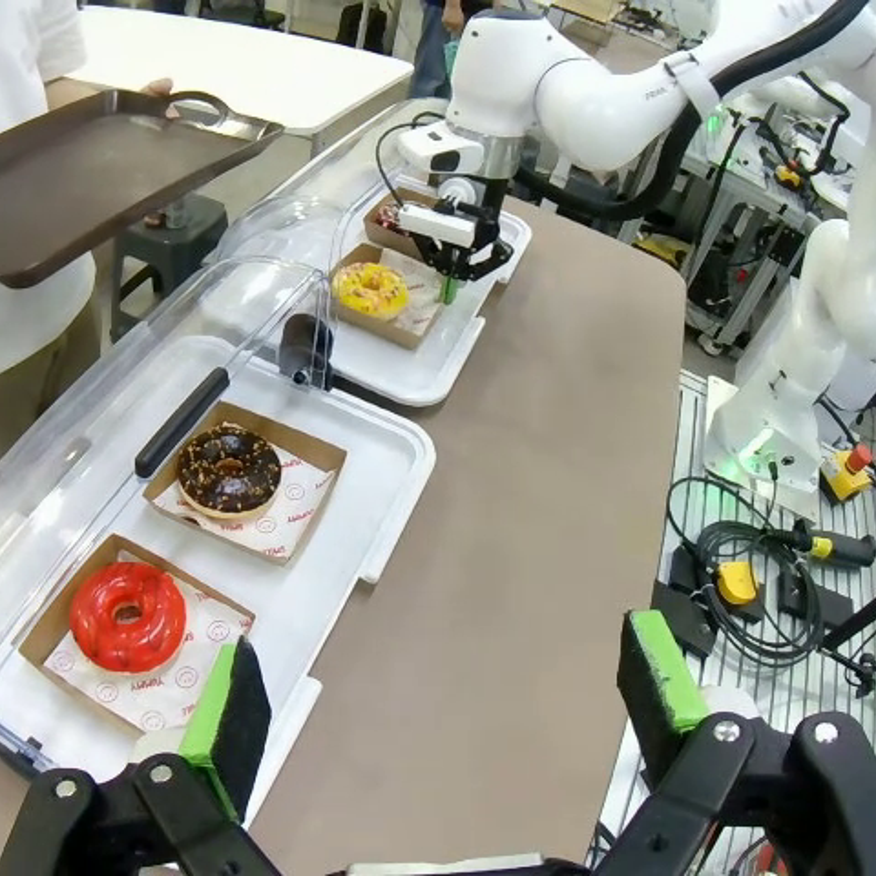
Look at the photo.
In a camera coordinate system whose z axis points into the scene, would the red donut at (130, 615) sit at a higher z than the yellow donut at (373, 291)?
No
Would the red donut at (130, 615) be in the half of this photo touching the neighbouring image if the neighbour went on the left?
Yes
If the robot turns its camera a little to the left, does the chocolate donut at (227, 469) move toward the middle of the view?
Yes
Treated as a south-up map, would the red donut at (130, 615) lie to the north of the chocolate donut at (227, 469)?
Yes
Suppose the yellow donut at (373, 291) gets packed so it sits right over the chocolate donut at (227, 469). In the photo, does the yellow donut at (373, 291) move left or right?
Left
